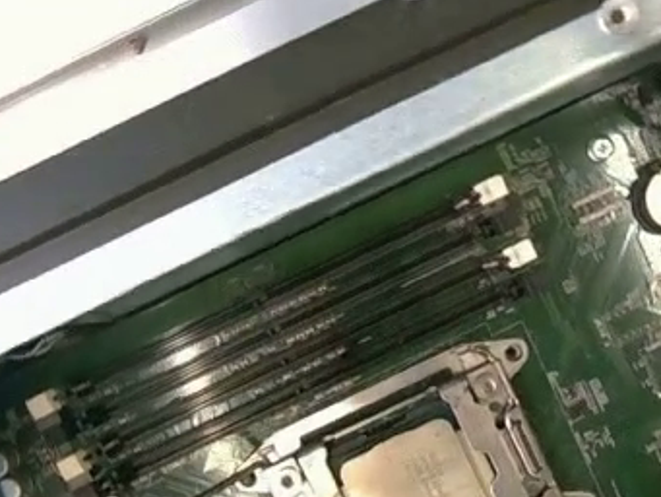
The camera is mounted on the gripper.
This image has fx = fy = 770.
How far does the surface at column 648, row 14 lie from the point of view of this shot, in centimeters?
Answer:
Around 9.5 cm.
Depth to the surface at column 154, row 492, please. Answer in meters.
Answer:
Around 0.249 m.
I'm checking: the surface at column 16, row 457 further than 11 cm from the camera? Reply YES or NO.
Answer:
YES.
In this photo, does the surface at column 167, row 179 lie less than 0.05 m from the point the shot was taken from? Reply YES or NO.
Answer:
NO.
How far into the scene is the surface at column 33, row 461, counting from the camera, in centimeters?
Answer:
Around 25.1 cm.
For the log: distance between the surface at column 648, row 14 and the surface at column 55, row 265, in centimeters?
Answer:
Around 8.0 cm.
